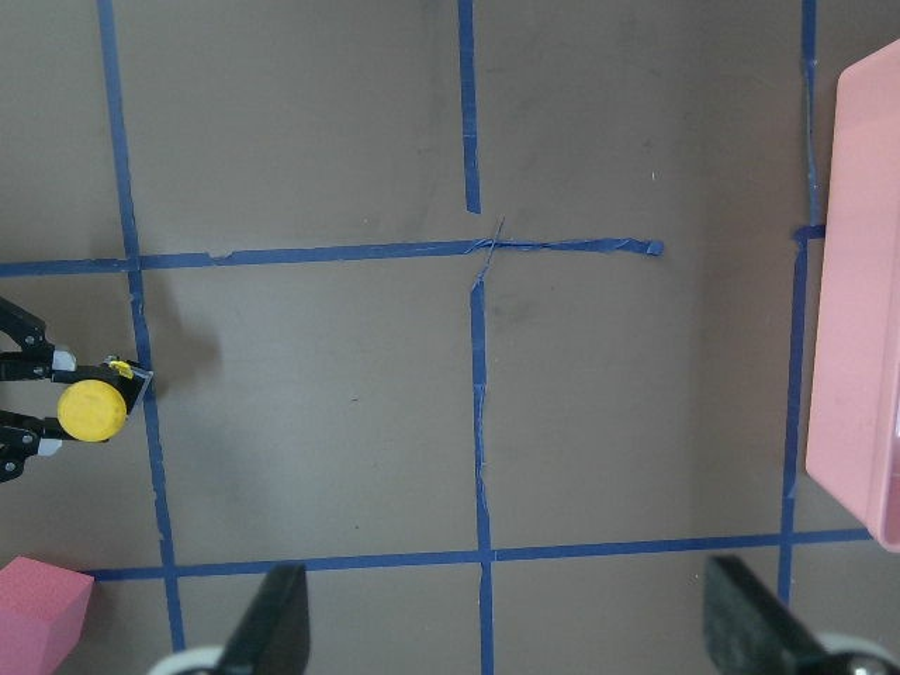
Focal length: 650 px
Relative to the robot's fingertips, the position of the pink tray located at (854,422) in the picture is higher.
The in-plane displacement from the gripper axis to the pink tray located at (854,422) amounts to 10 inches to the right and 1 inch down.
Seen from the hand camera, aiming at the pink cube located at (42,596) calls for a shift down.
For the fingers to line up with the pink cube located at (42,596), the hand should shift 12 inches to the left.
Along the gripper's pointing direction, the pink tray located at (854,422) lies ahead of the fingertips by 11 inches.
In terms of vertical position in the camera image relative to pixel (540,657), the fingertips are further up.
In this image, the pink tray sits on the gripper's right.
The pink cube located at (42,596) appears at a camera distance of 18 inches.
